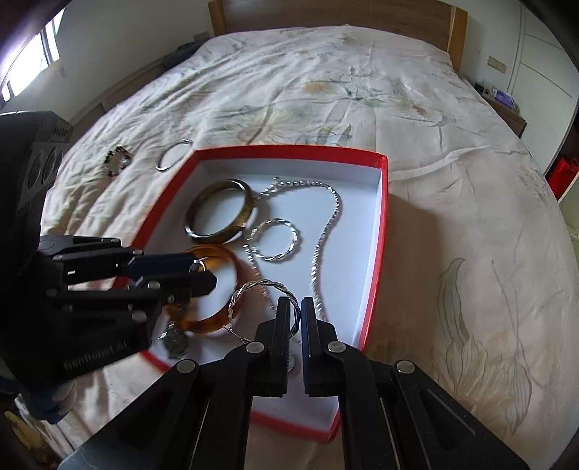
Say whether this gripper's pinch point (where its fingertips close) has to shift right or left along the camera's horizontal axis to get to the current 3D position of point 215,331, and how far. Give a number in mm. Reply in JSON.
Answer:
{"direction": "left", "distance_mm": 62}

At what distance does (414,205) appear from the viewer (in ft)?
0.63

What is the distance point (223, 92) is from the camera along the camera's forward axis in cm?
39.8

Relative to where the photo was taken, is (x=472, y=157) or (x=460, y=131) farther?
(x=460, y=131)

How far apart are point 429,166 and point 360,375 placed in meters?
0.24

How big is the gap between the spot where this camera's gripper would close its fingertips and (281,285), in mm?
37

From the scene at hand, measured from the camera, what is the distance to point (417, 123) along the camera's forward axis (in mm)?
269

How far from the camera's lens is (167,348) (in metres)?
0.14

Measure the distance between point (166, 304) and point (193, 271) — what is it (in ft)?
0.10

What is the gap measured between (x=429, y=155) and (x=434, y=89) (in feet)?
1.38

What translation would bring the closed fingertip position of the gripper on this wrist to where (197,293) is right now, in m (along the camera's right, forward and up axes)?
(-0.065, 0.005, 0.006)

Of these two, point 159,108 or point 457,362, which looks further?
point 159,108

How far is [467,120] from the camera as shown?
0.30 metres

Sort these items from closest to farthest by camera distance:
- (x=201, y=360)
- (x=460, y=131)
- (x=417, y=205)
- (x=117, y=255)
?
1. (x=117, y=255)
2. (x=201, y=360)
3. (x=417, y=205)
4. (x=460, y=131)

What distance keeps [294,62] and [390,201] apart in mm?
605

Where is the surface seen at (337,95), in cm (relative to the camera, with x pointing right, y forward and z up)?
(7.6, 33.4, 27.4)

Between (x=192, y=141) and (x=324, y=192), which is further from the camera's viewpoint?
(x=192, y=141)

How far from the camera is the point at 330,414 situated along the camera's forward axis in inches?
4.59

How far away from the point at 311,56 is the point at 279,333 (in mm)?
815

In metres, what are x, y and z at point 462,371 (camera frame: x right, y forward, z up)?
(0.129, 0.115, -0.096)

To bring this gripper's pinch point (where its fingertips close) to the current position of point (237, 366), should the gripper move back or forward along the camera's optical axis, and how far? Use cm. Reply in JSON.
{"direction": "back", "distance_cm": 6.2}

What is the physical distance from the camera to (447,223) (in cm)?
17.6

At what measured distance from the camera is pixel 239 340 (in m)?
0.15

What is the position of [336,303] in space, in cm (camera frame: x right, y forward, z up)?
(3.0, 15.4, -4.1)

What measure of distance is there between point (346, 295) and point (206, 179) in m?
0.20

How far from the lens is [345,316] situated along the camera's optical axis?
0.15 m

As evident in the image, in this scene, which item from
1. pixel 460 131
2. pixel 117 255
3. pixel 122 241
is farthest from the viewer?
pixel 460 131
